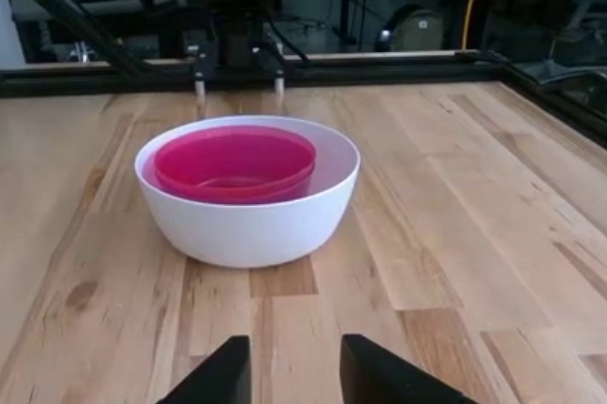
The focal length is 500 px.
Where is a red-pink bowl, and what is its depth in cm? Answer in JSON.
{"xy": [237, 165], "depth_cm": 42.7}
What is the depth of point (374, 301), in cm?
31.8
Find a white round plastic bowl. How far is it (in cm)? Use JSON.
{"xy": [237, 235], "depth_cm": 31.8}
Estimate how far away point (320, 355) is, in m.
0.282
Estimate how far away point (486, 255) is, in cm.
35.6
